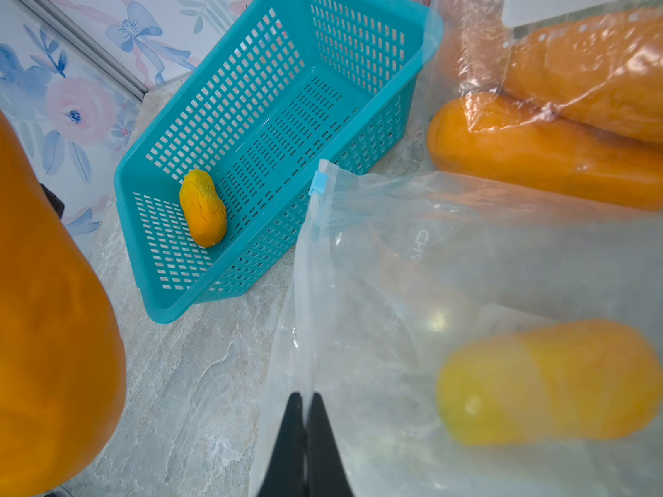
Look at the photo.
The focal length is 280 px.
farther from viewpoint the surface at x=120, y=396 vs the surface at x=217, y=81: The surface at x=217, y=81.
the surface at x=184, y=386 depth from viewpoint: 341 mm.
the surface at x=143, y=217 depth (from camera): 341 mm.
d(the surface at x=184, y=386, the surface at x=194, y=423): 44 mm.
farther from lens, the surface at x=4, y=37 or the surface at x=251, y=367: The surface at x=4, y=37.
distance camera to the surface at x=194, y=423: 321 mm.
